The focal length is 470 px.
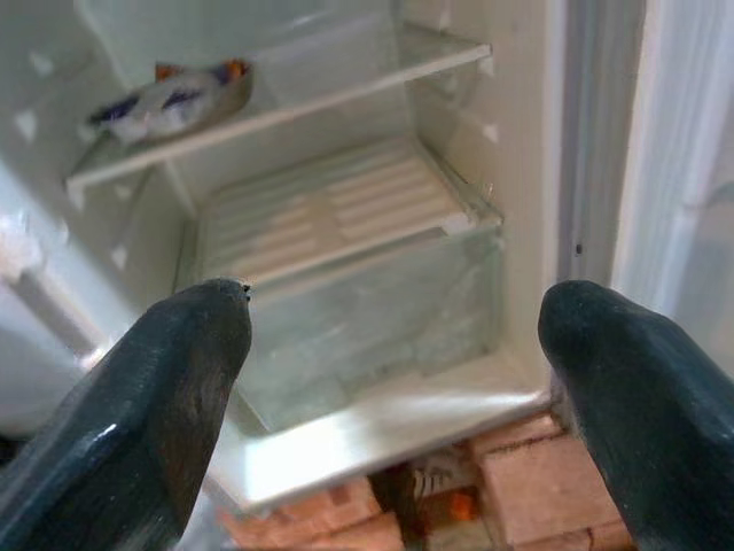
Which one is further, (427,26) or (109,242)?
(427,26)

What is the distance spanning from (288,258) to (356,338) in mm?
138

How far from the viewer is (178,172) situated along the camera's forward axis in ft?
2.183

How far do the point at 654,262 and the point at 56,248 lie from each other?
42.6 centimetres

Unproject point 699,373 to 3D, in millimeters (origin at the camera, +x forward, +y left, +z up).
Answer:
(63, -44, -13)

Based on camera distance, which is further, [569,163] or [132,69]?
[132,69]

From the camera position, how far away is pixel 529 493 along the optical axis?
56.1 cm

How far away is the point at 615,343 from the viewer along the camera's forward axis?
0.075 meters

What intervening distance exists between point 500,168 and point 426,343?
0.254 m

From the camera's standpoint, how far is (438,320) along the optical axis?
1.966 feet

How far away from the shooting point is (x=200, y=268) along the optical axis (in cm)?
53.5

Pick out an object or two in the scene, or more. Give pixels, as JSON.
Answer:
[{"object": "clear crisper drawer", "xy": [357, 311]}]

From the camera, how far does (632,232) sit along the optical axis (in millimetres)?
322

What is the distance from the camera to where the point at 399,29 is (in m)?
0.597

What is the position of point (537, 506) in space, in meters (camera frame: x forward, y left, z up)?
(0.548, -0.196, -0.273)

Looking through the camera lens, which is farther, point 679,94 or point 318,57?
point 318,57

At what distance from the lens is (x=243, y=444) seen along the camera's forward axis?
2.005 feet

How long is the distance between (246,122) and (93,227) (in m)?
0.164
